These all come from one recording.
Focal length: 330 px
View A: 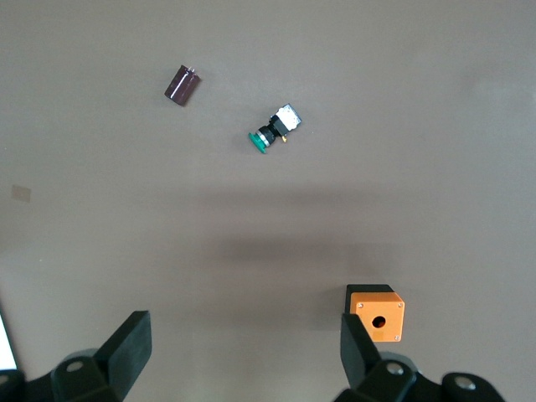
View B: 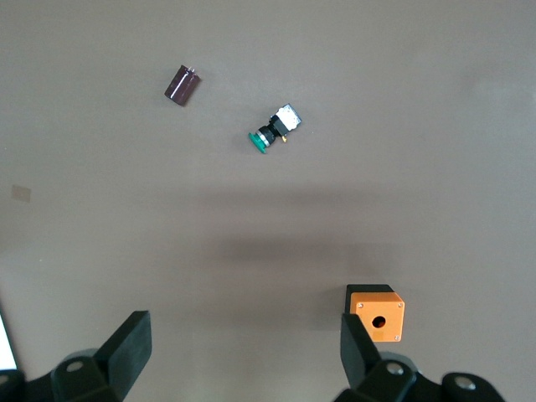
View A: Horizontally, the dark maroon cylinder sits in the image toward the left.
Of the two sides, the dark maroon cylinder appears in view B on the left.
